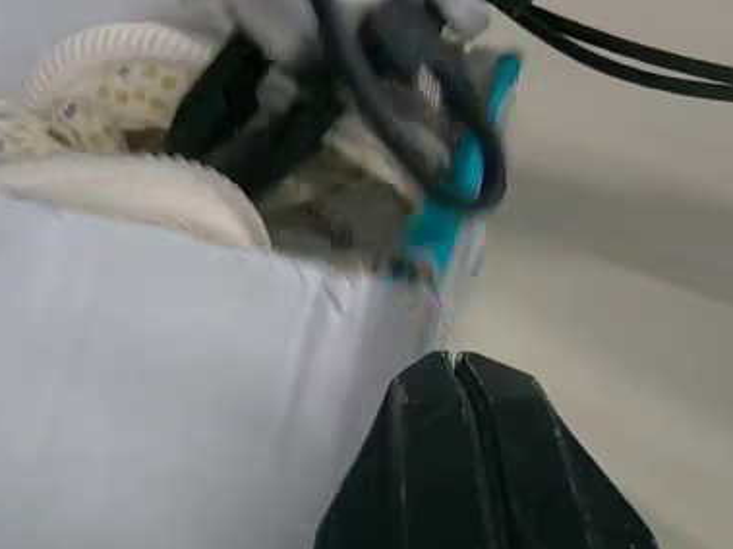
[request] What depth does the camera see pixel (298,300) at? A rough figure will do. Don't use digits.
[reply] One hundred twenty-one millimetres
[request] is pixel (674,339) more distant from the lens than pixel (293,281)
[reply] Yes
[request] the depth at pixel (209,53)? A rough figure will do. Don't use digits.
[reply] Two hundred forty-two millimetres
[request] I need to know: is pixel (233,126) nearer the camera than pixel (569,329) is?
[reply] Yes
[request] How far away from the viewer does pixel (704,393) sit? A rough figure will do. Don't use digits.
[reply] Two hundred seventy-five millimetres
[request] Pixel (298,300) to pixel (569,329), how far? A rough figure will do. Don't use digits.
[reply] One hundred ninety-six millimetres
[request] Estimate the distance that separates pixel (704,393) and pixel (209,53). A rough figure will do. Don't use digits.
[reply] Two hundred ten millimetres
